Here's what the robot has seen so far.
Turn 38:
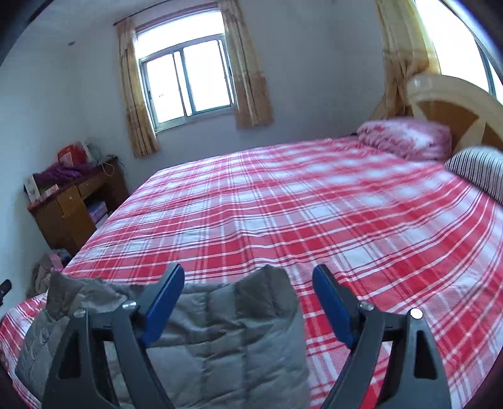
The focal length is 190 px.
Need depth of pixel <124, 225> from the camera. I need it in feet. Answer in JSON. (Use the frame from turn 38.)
{"answer_ft": 2.2}
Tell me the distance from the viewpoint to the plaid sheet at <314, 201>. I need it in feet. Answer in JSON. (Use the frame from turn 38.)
{"answer_ft": 1.8}
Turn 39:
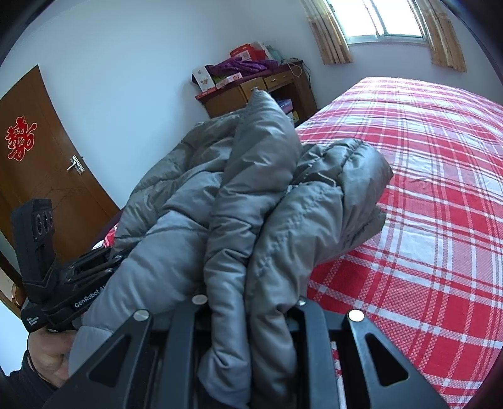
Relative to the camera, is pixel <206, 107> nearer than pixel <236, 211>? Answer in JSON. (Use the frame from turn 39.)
{"answer": false}
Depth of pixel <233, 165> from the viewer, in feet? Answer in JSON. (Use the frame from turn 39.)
{"answer_ft": 0.4}
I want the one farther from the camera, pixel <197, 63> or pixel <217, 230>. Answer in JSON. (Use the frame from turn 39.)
{"answer": "pixel <197, 63>"}
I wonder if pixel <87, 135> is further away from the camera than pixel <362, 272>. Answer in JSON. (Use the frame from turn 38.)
{"answer": true}
